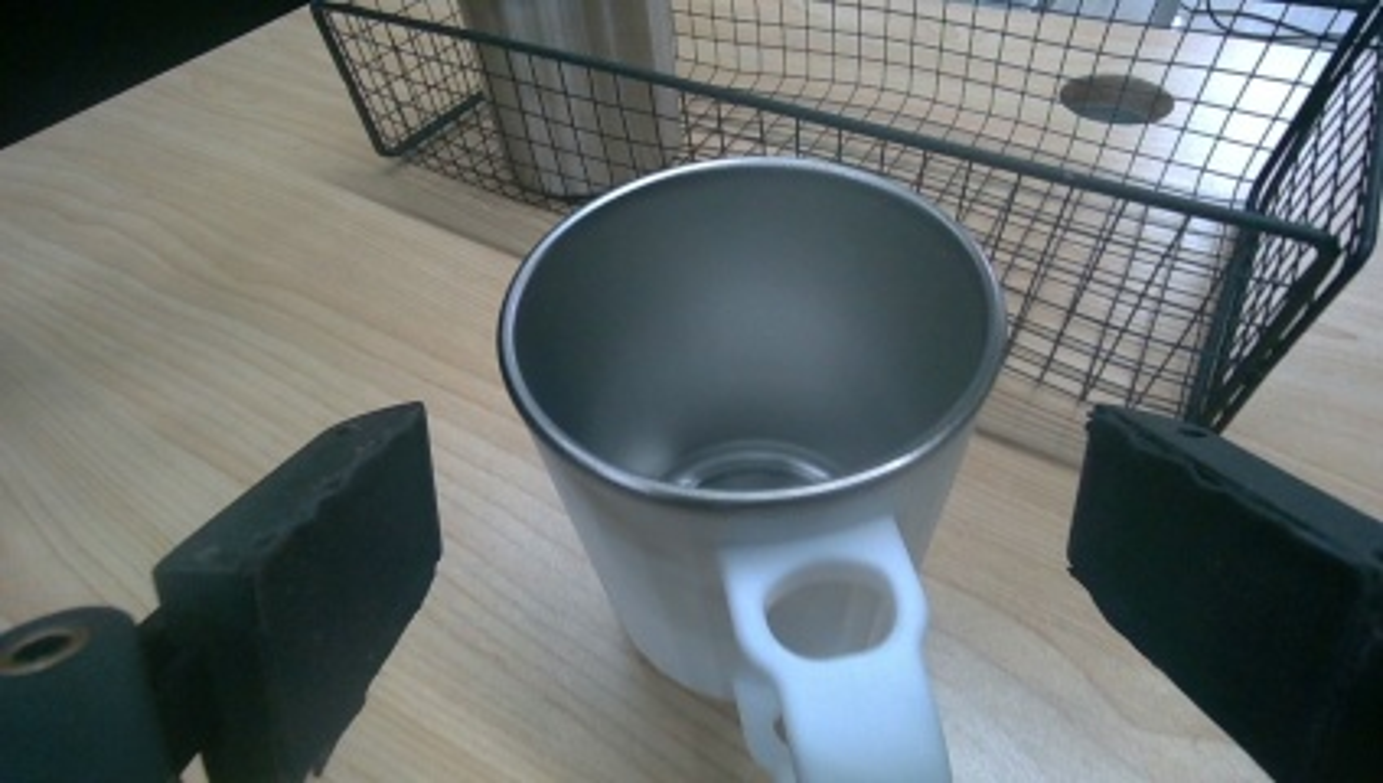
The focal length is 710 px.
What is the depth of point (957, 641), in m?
0.182
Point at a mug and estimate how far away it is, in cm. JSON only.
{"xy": [755, 334], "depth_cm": 18.3}
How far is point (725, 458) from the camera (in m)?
0.210
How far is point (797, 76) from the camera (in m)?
0.380
